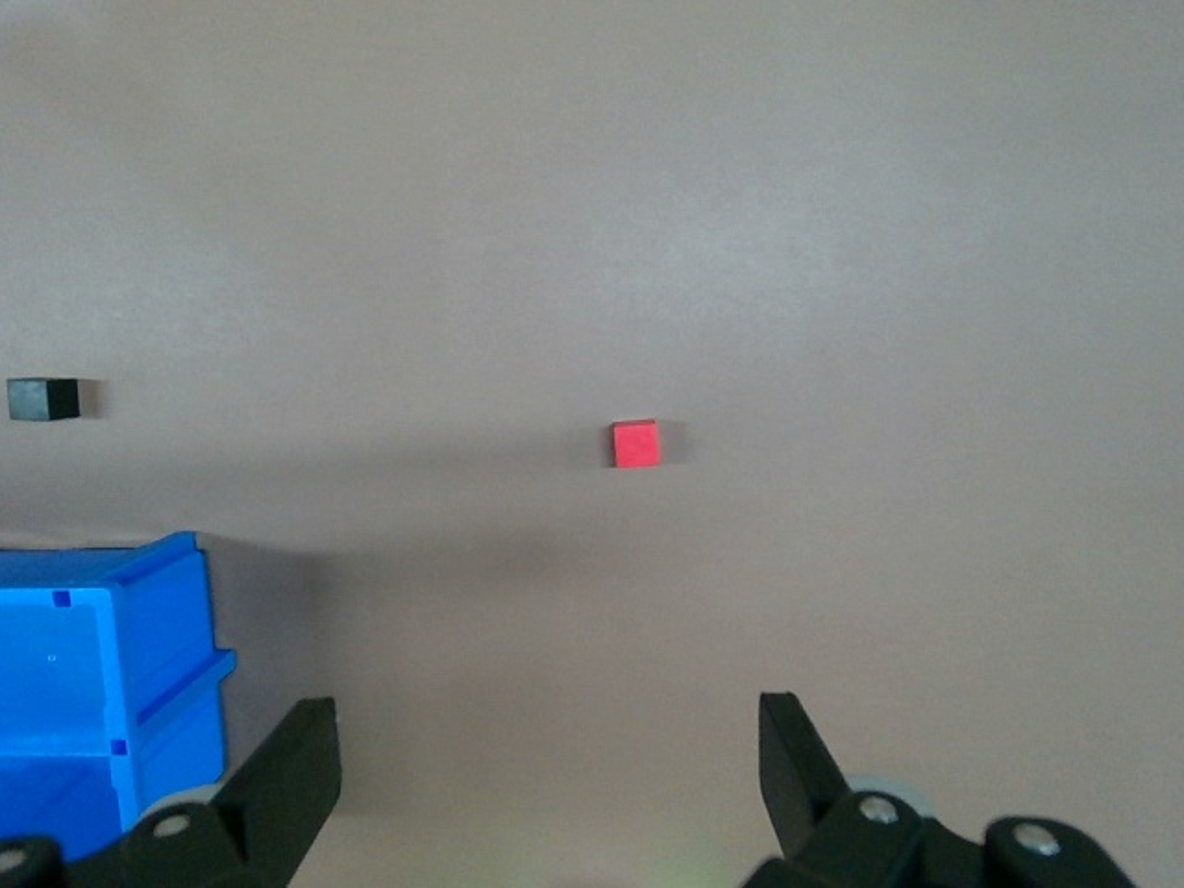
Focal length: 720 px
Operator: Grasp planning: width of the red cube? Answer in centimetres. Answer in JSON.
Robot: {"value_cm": 3.8}
